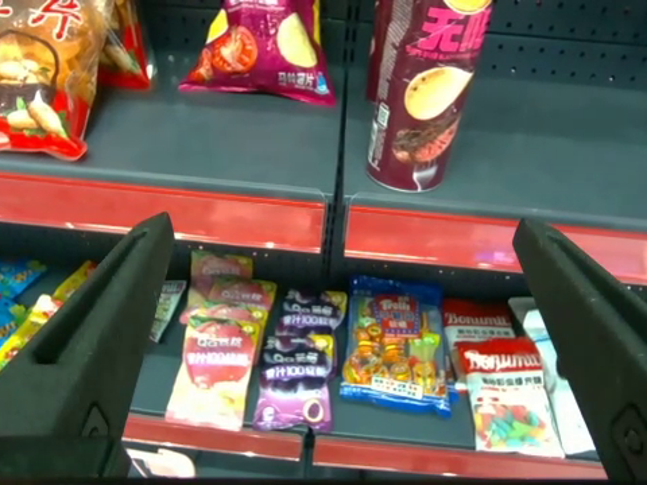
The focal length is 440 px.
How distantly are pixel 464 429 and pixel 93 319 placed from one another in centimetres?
64.2

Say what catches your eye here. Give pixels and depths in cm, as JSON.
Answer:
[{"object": "maroon can", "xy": [423, 81], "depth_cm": 29.5}]

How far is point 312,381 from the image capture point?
2.101 ft

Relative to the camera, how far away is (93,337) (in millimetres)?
80

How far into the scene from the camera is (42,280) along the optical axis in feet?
2.494

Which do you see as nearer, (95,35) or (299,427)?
(95,35)

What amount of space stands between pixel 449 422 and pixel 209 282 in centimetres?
45.1

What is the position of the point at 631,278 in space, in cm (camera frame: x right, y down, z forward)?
(23.8, 2.8, 34.1)

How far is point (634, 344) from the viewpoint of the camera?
8.3 cm

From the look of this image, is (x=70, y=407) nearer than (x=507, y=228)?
Yes

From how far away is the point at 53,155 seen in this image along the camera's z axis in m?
0.350

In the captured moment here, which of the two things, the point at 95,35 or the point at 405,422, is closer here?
the point at 95,35

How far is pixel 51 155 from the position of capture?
1.159ft

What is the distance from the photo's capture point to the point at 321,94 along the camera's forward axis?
462mm

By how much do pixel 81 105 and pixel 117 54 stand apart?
11.0 cm

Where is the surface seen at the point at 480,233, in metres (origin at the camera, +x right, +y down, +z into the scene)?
(0.118, -0.006, 0.330)

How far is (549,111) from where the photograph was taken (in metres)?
0.489

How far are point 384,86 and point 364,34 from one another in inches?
9.66
